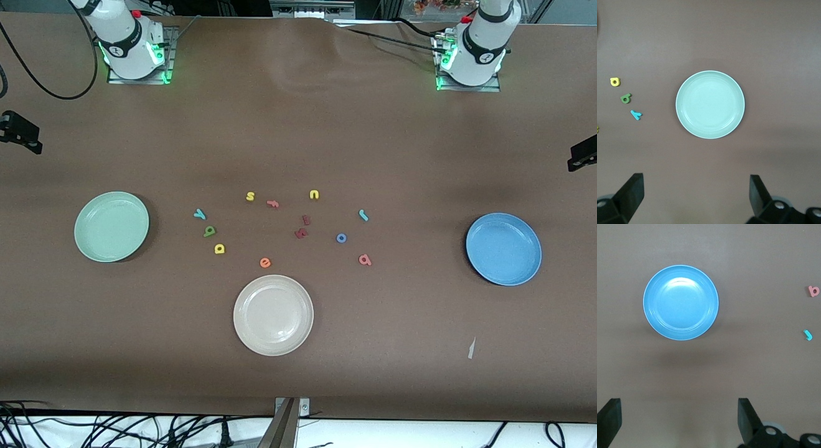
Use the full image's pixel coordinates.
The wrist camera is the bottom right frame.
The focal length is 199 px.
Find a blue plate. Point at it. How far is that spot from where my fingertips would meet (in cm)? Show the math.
Where the fingertips would meet: pixel (680, 402), depth: about 16.4 cm
Blue plate: pixel (680, 303), depth: about 53.7 cm
Ahead = object depth - fingertip depth = 53.7 - 16.4 = 37.3 cm
Right of the fingertips: about -2.1 cm
Down from the fingertips: about -12.8 cm
Total distance = sqrt(ahead^2 + right^2 + down^2) = sqrt(37.3^2 + (-2.1)^2 + (-12.8)^2) = 39.5 cm
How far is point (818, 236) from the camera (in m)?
0.515
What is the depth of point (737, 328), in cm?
56.2
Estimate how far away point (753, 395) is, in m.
0.606
